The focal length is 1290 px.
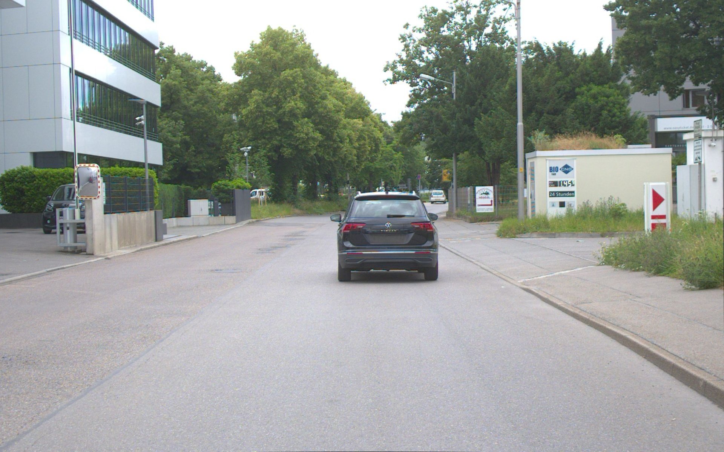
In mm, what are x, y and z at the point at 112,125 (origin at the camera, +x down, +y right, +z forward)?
(-4460, -11608, 60747)

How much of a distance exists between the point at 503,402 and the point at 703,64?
4298 cm

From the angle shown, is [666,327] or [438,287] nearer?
[666,327]

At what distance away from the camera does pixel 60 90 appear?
5324 centimetres

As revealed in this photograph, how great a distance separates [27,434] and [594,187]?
39.1 metres

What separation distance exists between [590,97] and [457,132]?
1247 centimetres

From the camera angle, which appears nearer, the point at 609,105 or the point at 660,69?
the point at 660,69

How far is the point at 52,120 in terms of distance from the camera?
53.4m

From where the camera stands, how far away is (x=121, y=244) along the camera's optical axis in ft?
119

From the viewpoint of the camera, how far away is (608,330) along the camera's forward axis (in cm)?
1394

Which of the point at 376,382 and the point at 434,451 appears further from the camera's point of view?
the point at 376,382

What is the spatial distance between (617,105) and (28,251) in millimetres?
36332

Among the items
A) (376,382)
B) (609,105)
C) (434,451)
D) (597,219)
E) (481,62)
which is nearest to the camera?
(434,451)

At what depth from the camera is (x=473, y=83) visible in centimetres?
7426

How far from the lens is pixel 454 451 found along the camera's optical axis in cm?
781

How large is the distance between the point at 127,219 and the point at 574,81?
32.5 meters

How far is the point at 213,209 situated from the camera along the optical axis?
71227mm

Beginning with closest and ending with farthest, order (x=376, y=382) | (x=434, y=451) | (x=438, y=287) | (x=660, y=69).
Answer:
(x=434, y=451) → (x=376, y=382) → (x=438, y=287) → (x=660, y=69)

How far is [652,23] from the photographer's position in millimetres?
50132

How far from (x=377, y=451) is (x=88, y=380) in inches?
158

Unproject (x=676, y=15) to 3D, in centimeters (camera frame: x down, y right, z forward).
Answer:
(-788, 1217, 4960)

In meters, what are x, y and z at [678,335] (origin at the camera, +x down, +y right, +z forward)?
(1.10, 3.09, 12.48)

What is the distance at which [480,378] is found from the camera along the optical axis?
10701 millimetres
